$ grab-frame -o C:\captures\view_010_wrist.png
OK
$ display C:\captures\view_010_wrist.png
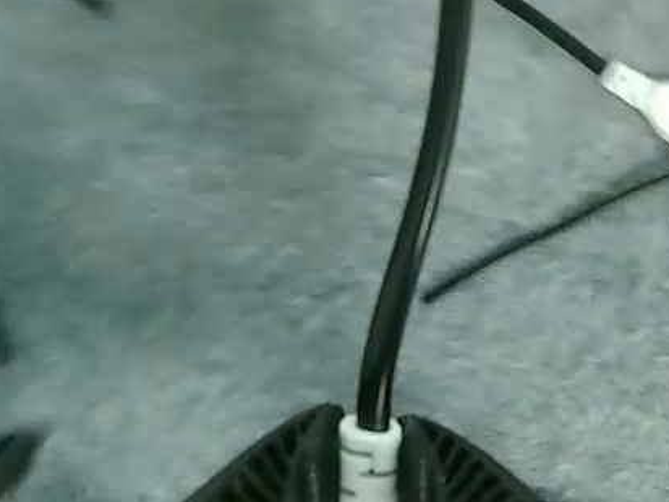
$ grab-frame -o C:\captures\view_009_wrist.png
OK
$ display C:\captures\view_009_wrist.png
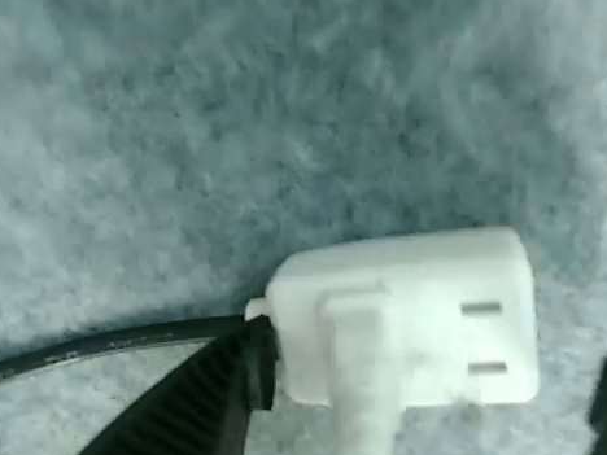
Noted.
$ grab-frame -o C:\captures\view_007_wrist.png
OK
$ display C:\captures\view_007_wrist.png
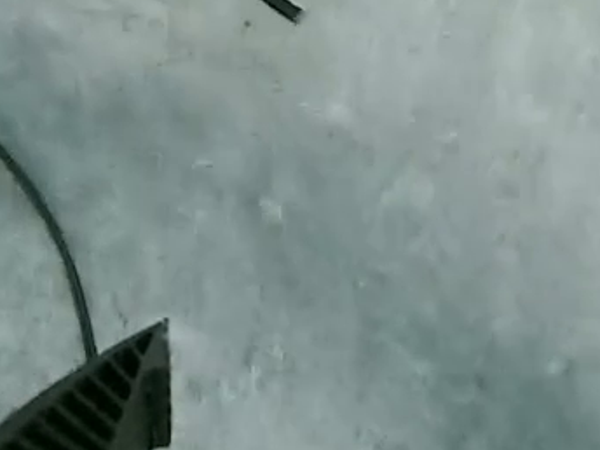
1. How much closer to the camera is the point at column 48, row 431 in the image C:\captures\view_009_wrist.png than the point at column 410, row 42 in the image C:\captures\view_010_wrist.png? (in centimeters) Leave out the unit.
14.0
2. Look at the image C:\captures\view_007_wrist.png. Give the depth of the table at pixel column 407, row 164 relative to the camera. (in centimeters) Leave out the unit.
25.7
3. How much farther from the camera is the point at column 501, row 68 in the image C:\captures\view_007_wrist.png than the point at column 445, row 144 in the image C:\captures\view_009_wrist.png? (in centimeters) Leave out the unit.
17.0
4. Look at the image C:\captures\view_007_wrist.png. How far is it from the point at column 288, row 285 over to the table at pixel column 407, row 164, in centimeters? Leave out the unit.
5.4
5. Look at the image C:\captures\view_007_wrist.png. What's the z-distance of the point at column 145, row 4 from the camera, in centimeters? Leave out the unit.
26.7
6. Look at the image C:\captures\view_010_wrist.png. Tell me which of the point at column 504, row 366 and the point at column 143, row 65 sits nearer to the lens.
point at column 504, row 366
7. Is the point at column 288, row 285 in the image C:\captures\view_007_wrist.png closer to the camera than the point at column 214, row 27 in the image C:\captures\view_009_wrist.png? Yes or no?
No.
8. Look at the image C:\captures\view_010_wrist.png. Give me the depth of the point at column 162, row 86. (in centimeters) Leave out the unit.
29.9
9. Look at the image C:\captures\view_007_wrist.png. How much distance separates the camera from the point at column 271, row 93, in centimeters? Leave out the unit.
26.1
